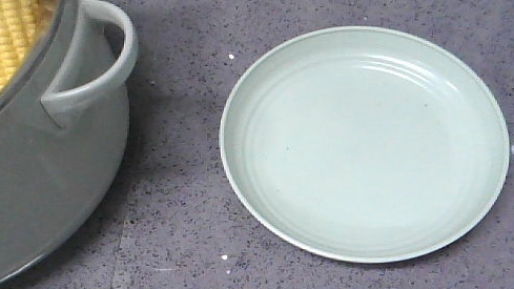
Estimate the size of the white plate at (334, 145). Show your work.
Actual size ≈ 19.5 cm
Edges: (220, 145), (508, 145)
Size in the image = 508 − 220 = 288 px
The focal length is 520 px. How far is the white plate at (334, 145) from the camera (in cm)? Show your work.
Depth = focal length × actual size ÷ size in the image = 520 × 19.5 ÷ 288 = 35.2 cm
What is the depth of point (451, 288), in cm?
34.0
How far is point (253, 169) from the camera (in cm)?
36.9
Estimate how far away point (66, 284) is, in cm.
34.6
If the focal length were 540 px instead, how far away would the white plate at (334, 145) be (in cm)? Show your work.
Depth = focal length × actual size ÷ size in the image = 540 × 19.5 ÷ 288 = 36.6 cm
